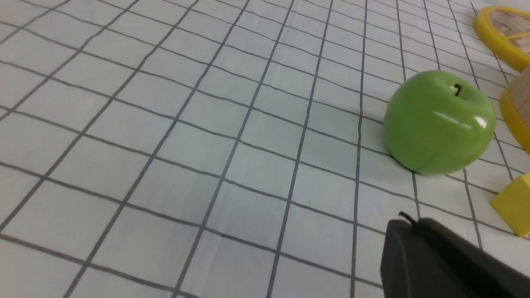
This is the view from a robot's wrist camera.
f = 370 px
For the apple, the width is 0.075 meters.
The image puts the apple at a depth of 0.261 meters.
